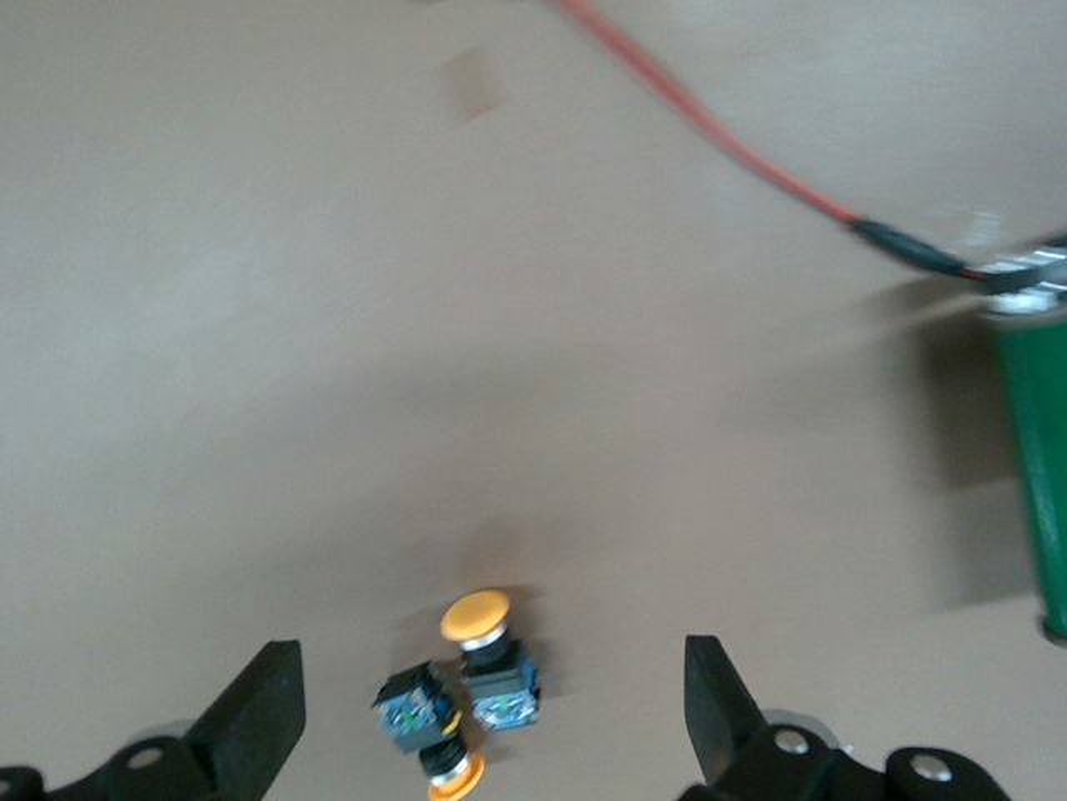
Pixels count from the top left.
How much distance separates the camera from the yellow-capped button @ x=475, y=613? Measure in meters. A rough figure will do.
0.37 m
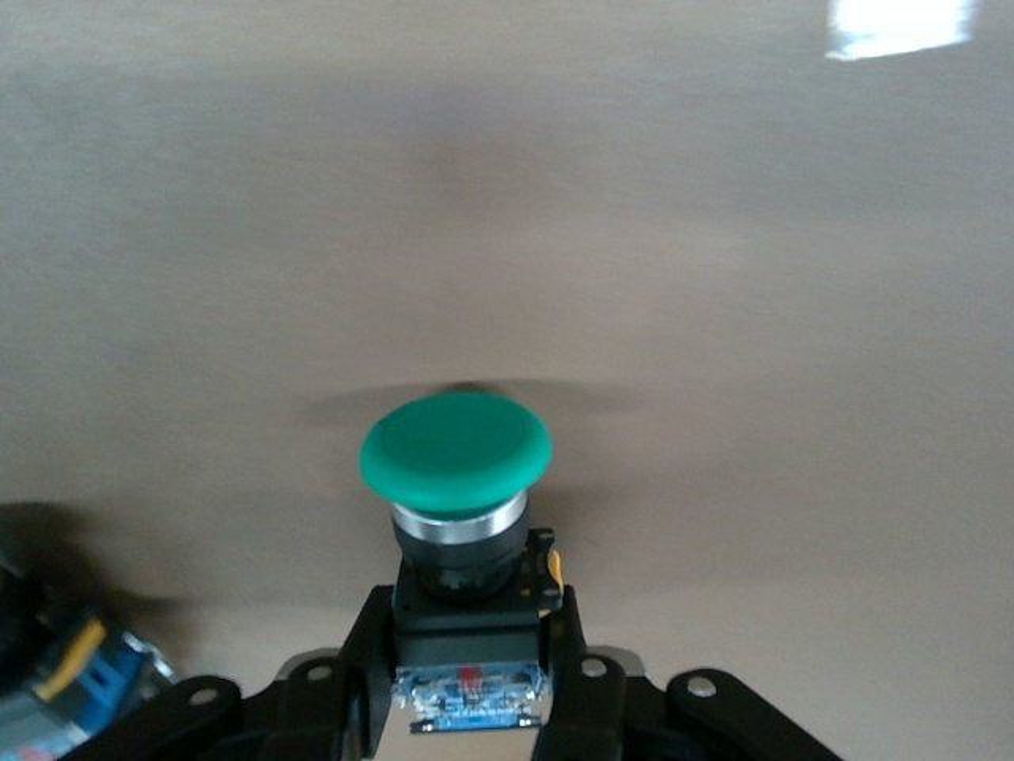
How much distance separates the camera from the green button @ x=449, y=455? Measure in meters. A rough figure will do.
0.12 m
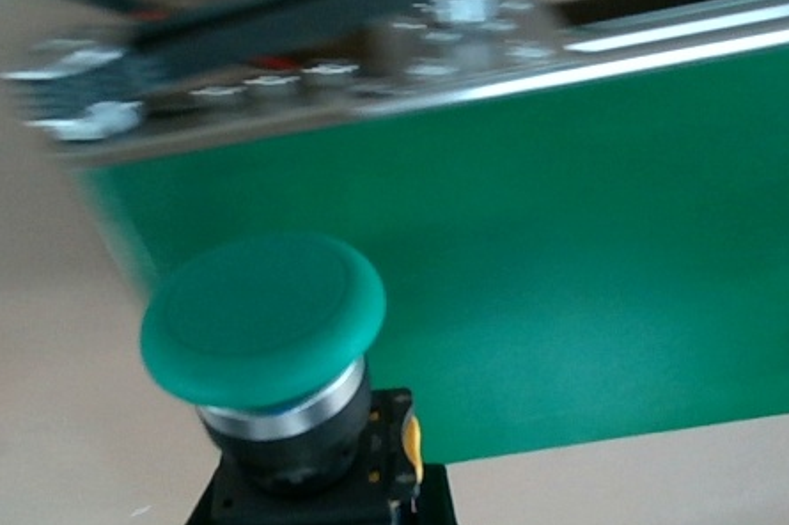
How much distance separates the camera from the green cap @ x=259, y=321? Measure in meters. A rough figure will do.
0.11 m
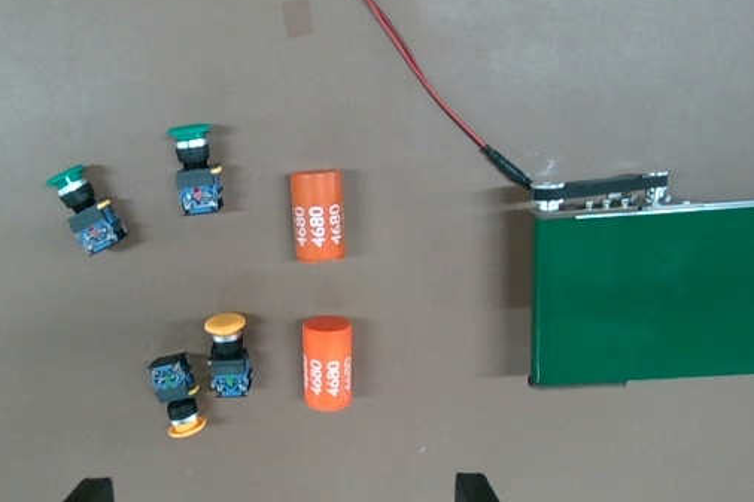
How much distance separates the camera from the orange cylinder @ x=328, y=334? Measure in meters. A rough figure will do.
0.53 m
